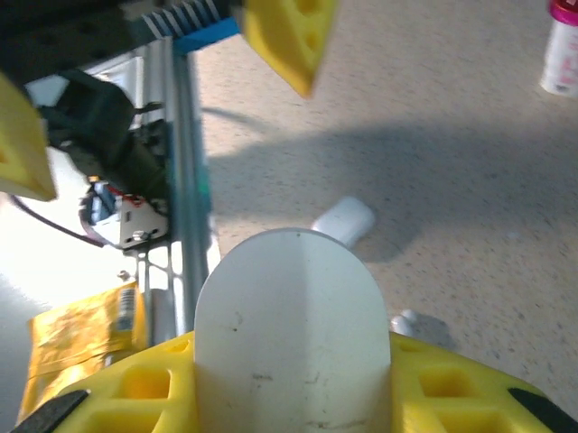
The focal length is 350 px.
- farthest of the point at x=160, y=106 and the point at x=266, y=358: the point at x=160, y=106
- dist the point at x=266, y=358 to the point at x=116, y=173: 15in
- the point at x=94, y=280 distance from the point at x=362, y=181: 13in
- the point at x=362, y=181 distance from viewpoint: 15in
- 3D distance between the point at x=559, y=71 and the point at x=160, y=106: 20in
- lens-to-point at x=559, y=71 distance: 13in
